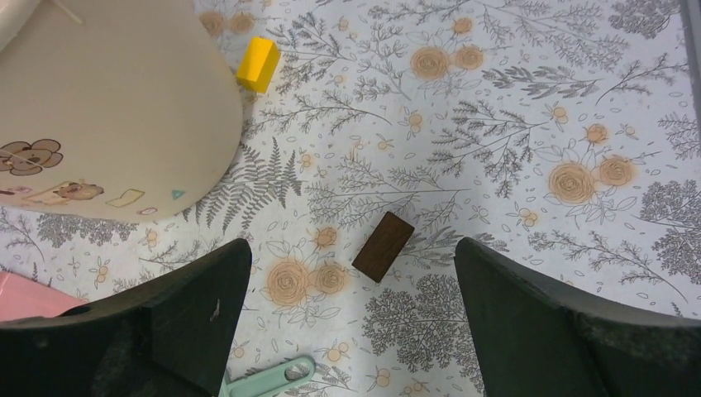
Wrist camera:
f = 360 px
Tell me the sideways distance I'd have to cover to line up with the small brown block.
[a] 0.036 metres left
[b] 0.036 metres right
Answer: b
Tool tip moves 0.23 metres along its heading. Still short of the small brown block afterwards?
[a] No
[b] Yes
Answer: a
